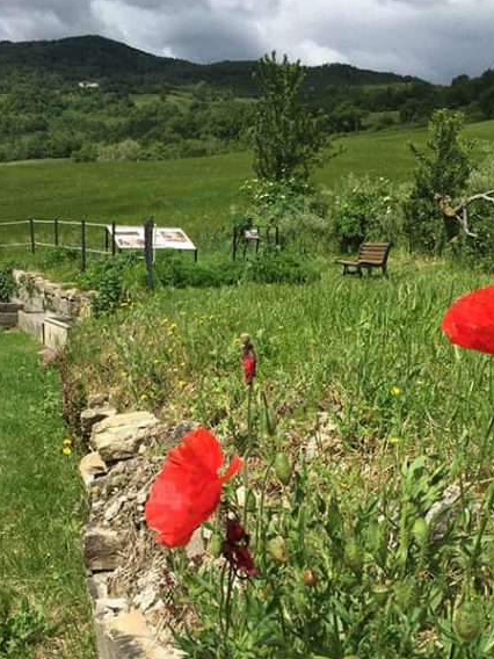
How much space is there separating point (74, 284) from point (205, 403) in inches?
470

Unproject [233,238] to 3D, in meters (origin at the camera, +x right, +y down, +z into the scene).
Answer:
(-0.33, -2.25, 18.41)

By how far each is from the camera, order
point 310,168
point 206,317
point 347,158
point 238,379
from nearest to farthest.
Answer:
point 238,379 < point 206,317 < point 310,168 < point 347,158

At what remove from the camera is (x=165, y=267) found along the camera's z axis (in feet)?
40.6

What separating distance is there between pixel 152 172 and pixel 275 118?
28.5 meters

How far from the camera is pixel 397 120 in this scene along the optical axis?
7754cm

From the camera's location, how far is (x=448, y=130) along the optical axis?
16677 mm

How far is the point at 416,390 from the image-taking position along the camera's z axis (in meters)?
3.18

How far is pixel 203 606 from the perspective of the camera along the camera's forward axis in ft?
6.28

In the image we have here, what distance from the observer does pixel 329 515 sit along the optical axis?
1.75 m

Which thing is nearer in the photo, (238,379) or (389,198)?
(238,379)

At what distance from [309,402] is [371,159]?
143 feet

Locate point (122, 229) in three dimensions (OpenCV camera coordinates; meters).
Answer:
(-2.44, -1.96, 14.56)

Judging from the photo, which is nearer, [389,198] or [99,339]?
[99,339]

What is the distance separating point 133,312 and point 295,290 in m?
1.93

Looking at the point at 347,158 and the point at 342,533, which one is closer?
the point at 342,533

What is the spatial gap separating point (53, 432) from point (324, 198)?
16.9 metres

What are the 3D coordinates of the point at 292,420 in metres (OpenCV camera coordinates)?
(0.21, 0.43, 3.41)

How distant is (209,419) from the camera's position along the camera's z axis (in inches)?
159

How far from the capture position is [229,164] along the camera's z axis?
52358mm

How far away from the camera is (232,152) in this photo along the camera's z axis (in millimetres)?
68650

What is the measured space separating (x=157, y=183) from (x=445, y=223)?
29214mm

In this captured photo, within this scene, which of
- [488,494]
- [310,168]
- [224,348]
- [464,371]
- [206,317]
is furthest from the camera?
[310,168]
